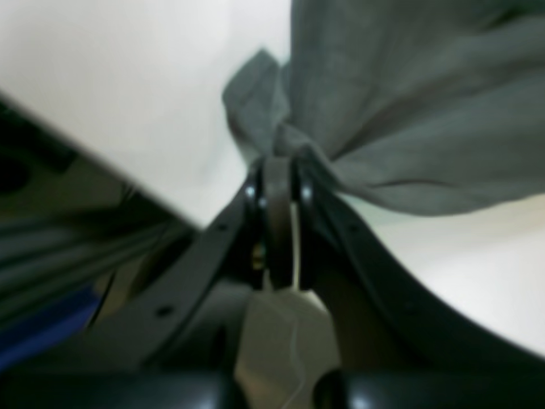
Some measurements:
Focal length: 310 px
Question: At which pixel can you see the table, and how far away, in mm? If it isn't there, say "skip".
Answer: column 522, row 284, 174 mm

